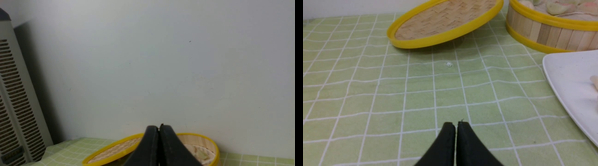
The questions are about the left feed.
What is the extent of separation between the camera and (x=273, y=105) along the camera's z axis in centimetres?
60.3

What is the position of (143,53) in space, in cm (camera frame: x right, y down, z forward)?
(-3.3, -12.4, 77.8)

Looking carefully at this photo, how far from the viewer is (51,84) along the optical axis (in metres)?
1.127

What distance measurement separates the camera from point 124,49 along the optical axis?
0.818 m

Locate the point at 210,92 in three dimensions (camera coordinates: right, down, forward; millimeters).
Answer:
(192, 18, 688)

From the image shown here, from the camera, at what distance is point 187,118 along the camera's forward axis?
766 mm

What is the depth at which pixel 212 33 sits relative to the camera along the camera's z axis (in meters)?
0.630

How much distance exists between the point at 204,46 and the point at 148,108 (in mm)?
337

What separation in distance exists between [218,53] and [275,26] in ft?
0.525

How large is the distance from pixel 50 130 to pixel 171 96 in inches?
35.89

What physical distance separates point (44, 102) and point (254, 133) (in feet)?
3.615

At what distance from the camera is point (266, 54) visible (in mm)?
574

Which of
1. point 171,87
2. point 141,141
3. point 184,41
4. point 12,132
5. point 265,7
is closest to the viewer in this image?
point 141,141

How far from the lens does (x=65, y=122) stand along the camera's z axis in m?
1.183

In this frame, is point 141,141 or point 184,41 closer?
point 141,141

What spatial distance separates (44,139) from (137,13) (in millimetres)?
841

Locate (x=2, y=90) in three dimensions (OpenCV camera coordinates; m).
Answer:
(-0.680, 0.017, 0.952)

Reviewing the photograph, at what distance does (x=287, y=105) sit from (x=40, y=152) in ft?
3.661

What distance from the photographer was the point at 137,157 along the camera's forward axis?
0.267 ft

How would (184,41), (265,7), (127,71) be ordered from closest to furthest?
(265,7) → (184,41) → (127,71)

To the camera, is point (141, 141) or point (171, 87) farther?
point (171, 87)

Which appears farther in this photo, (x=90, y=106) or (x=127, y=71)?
(x=90, y=106)

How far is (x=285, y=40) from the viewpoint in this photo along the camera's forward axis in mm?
542
